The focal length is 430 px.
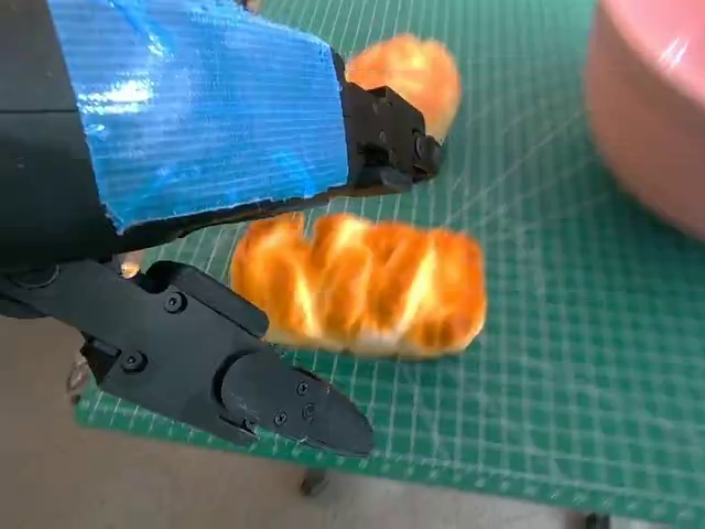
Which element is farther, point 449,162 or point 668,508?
point 449,162

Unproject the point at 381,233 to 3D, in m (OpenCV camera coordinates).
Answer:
(0.013, -0.015, 0.190)

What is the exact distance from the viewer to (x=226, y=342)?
8.7cm

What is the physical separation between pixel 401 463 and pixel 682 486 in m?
0.111

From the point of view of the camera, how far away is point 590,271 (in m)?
0.221

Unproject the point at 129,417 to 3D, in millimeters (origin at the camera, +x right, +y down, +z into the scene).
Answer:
(-100, 67, 192)

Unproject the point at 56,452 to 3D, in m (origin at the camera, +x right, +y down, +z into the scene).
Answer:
(-0.511, 0.321, 0.742)

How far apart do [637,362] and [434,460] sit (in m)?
0.104

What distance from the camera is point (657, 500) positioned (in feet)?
0.555

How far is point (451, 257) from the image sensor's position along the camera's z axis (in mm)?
186

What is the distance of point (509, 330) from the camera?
0.681ft

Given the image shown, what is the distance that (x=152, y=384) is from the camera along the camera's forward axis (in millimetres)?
78

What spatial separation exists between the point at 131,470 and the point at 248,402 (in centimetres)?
78.7

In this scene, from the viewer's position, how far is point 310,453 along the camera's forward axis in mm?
181

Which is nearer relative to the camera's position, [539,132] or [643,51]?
[643,51]

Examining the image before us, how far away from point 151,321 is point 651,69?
19.5 cm

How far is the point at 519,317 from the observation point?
211 mm

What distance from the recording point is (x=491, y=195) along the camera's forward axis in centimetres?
24.8

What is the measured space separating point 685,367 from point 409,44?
8.66 inches

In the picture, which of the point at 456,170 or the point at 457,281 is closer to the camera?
the point at 457,281

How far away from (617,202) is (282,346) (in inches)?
7.89
